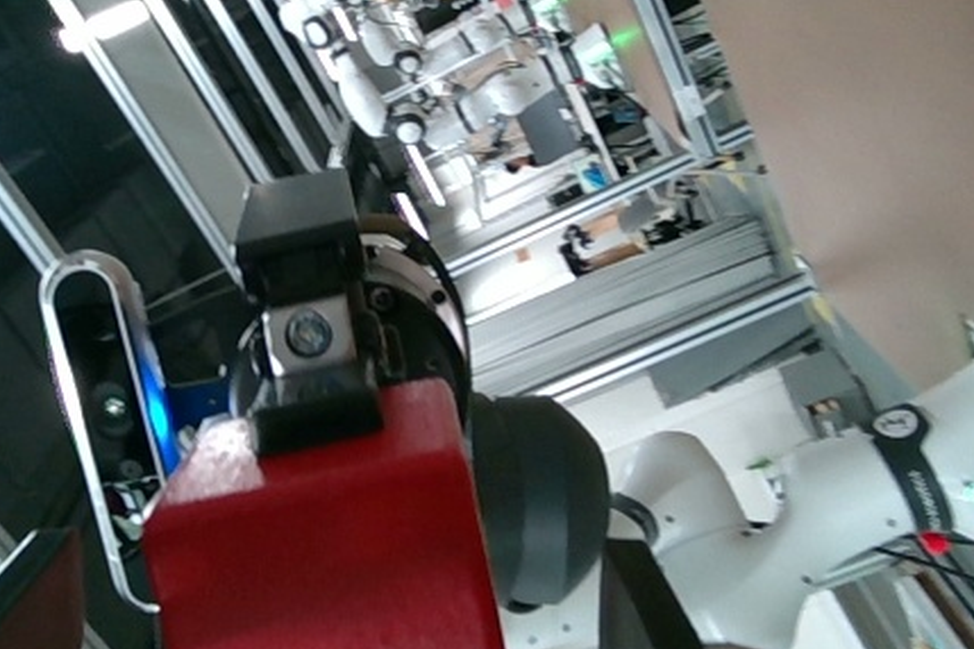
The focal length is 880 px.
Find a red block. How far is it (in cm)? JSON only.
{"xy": [321, 575], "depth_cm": 14.6}
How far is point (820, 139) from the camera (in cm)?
110.8
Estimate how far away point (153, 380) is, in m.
0.278
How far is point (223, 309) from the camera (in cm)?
26.1
